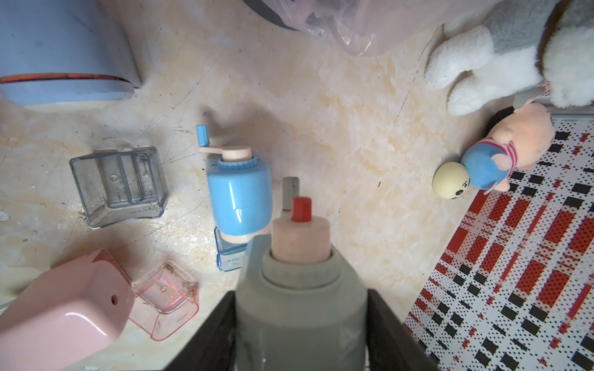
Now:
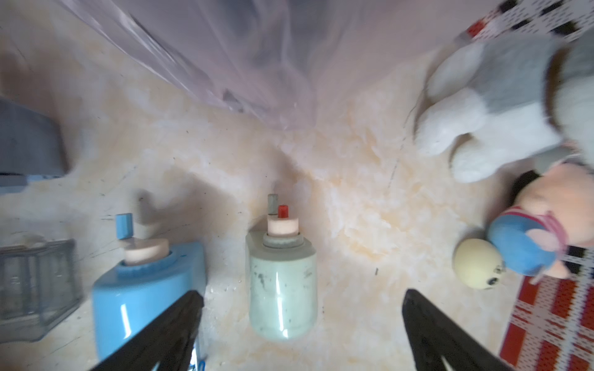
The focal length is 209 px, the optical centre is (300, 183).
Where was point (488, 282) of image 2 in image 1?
[456, 193]
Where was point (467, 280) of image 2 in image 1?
[440, 192]
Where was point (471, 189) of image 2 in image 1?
[458, 122]
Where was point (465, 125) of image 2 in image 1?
[472, 62]
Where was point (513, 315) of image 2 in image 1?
[462, 221]
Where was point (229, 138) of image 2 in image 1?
[275, 60]
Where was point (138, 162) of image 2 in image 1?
[200, 79]
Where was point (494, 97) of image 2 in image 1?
[502, 38]
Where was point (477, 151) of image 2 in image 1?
[472, 87]
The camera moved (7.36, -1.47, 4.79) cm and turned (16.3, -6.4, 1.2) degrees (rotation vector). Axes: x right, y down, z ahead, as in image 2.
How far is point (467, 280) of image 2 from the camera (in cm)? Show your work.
Match in image 1: (440, 192)
Lens distortion: small, but non-square pixels can throw off triangulation
Depth ≈ 31.4 cm
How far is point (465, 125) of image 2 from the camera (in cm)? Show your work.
Match in image 1: (472, 62)
Lens distortion: small, but non-square pixels can throw off triangulation
Depth ≈ 25.5 cm
